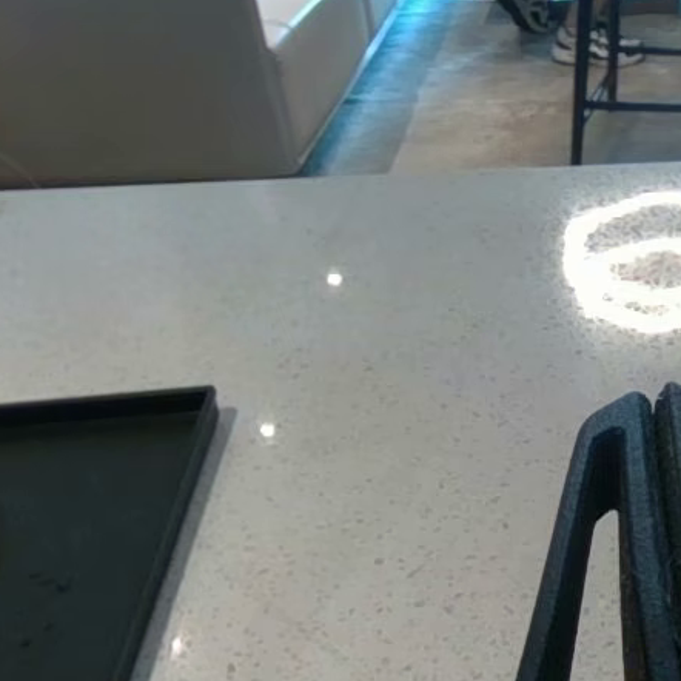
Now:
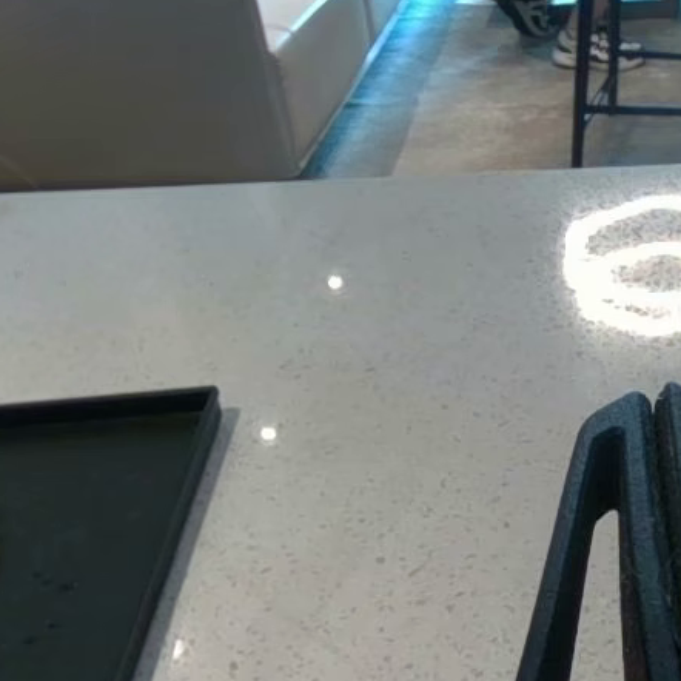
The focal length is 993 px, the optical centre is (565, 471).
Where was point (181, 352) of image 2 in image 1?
[178, 350]
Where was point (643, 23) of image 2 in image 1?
[642, 19]
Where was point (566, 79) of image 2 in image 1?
[565, 75]
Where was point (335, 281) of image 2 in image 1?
[333, 278]
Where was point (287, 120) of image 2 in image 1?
[285, 117]
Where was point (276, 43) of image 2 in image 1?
[274, 39]
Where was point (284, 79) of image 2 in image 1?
[282, 75]
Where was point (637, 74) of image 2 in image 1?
[636, 70]
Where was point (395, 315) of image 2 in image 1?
[393, 313]
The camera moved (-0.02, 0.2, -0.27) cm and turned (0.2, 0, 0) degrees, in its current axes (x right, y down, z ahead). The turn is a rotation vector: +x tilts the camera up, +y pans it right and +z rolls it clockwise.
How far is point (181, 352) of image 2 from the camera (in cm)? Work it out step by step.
Same point in image 1: (178, 350)
Lens distortion: small
Without the rotation = (178, 350) rotated by (-0.2, 0, 0) degrees = (178, 354)
Disparity in x = 178 - 181 = -3 px, too small to triangulate
Depth by eye ≈ 59.4 cm
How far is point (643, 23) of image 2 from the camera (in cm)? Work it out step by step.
Same point in image 1: (642, 19)
Lens distortion: small
Without the rotation = (642, 19) rotated by (-0.2, 0, 0) degrees = (642, 23)
Disparity in x = 642 - 643 = -1 px, too small to triangulate
Depth by eye ≈ 293.2 cm
